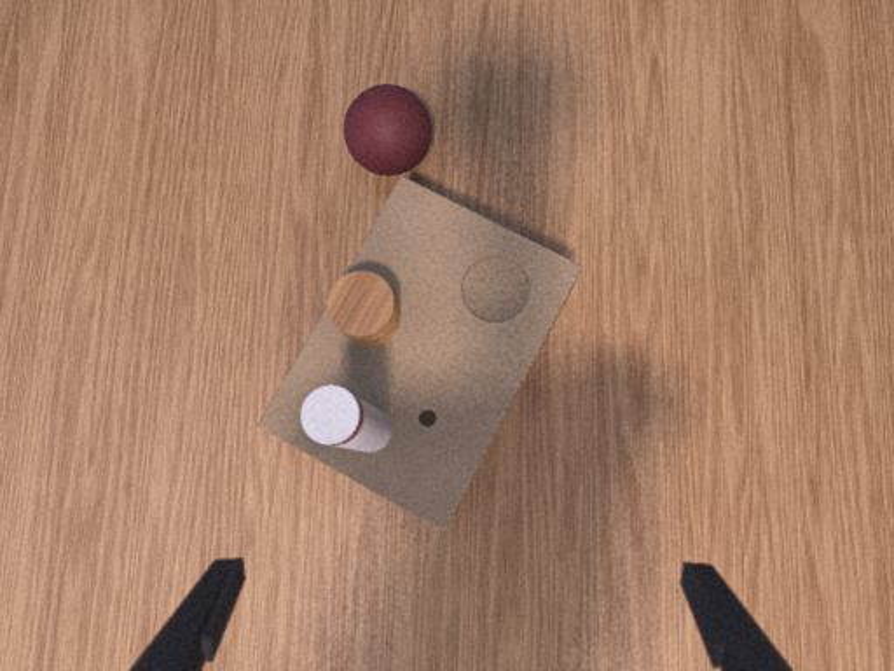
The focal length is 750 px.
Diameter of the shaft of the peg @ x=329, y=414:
0.015 m
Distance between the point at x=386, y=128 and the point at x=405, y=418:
0.115 m
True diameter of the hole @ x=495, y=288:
0.025 m
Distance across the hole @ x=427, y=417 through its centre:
0.006 m
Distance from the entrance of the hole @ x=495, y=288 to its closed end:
0.003 m
